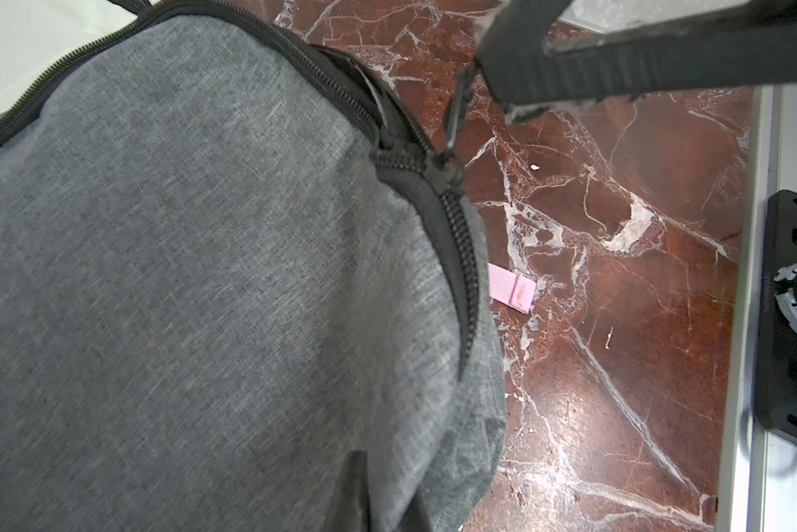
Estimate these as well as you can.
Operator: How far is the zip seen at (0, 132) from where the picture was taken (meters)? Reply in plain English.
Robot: Looking through the camera, the zip seen at (0, 132) is about 0.166 metres away.
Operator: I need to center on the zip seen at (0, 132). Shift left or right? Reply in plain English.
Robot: The zip seen at (0, 132) lies to the gripper's left.
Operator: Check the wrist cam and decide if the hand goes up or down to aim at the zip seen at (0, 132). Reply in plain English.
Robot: In this camera frame, the fingers aim at the zip seen at (0, 132) once they move up.
